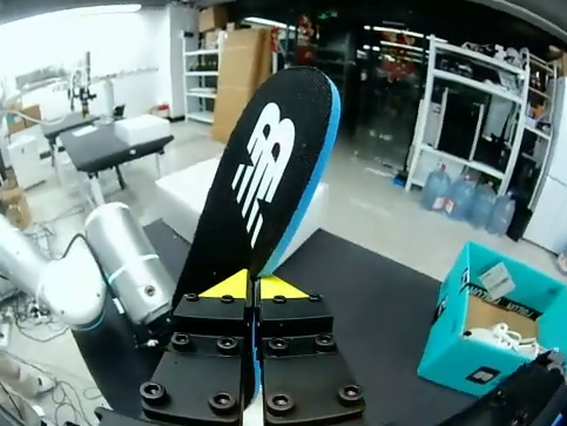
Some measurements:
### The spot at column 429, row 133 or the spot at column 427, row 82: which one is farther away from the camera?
spot at column 429, row 133

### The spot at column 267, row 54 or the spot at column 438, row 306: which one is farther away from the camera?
spot at column 267, row 54

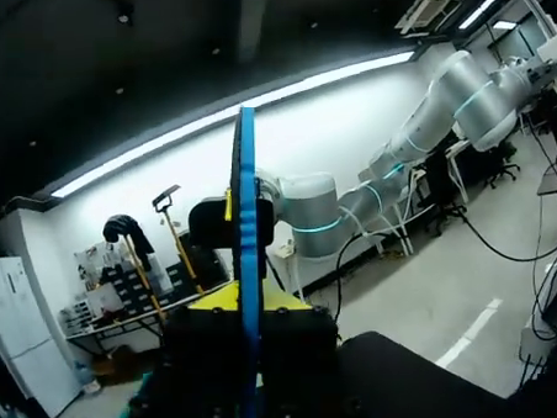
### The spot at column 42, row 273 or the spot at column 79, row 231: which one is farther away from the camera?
spot at column 79, row 231

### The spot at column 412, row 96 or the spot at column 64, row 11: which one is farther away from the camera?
spot at column 412, row 96

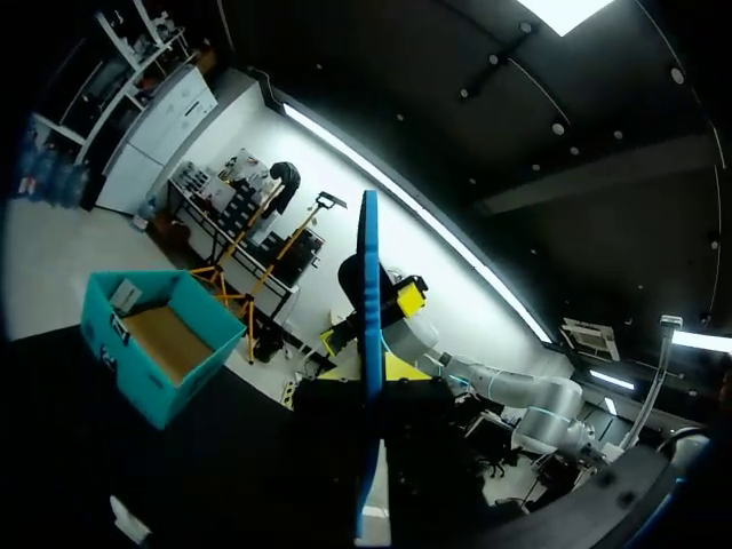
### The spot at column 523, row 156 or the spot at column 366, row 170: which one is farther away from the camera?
spot at column 366, row 170

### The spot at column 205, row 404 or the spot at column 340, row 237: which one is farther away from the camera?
spot at column 340, row 237

